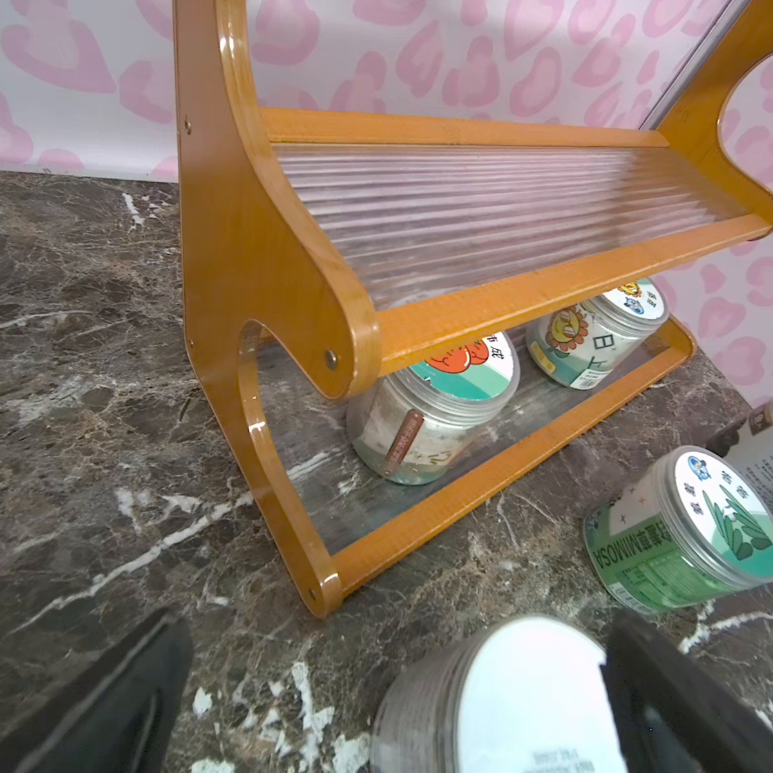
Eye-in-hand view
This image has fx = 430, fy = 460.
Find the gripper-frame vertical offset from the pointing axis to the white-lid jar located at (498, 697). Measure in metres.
down by 0.074 m
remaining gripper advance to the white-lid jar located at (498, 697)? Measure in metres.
roughly 0.028 m
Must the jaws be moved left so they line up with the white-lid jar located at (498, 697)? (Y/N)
N
